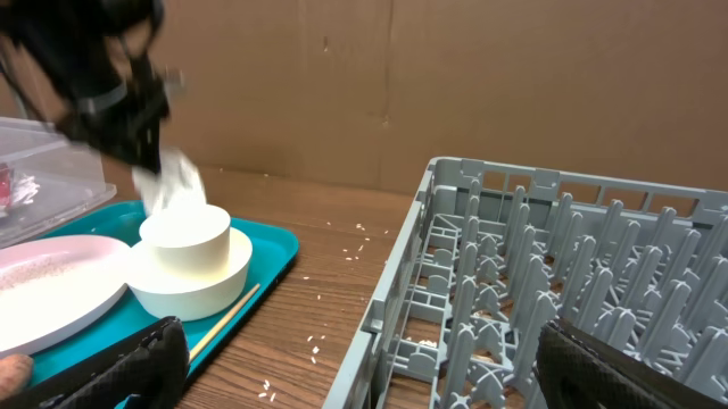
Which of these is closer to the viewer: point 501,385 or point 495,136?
point 501,385
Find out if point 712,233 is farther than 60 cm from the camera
no
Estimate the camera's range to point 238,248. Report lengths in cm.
36.5
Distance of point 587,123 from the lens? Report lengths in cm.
51.9
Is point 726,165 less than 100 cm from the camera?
yes
